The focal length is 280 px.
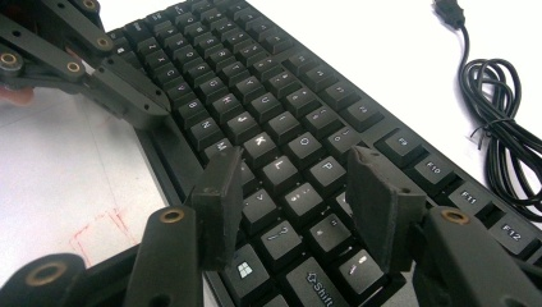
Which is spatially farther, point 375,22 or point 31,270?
point 375,22

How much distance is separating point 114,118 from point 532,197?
24.5 cm

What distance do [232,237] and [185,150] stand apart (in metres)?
0.09

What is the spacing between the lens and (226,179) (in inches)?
3.05

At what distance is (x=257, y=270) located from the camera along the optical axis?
113 millimetres

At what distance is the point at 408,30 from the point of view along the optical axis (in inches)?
9.17

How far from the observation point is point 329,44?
8.91 inches

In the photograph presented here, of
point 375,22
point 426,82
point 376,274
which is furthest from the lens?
point 375,22

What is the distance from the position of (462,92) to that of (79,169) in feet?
0.83

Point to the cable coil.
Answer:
[505,128]

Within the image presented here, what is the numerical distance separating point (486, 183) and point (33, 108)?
30.3 cm

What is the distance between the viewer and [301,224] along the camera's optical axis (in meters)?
0.12

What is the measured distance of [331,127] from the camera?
0.15 metres

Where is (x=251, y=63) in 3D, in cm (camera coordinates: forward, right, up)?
(18.9, -1.3, 6.1)

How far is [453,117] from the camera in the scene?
0.586 feet

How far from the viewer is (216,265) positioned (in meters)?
0.07

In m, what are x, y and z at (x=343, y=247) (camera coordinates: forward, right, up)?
(0.116, 0.030, -0.040)

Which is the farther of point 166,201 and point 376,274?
point 166,201

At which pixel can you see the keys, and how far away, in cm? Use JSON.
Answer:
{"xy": [281, 173], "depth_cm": 13.7}
